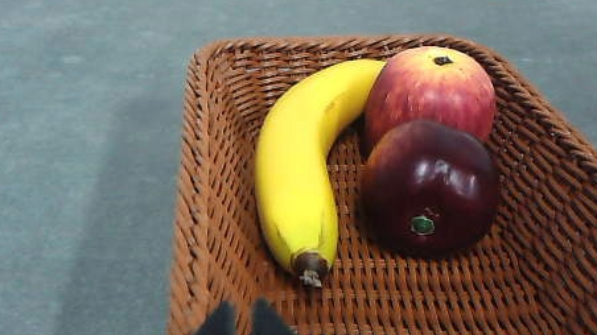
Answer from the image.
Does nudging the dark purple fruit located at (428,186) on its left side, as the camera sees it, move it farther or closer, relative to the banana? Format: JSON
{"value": "farther"}
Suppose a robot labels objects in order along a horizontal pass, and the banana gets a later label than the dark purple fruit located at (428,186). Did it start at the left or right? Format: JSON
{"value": "right"}
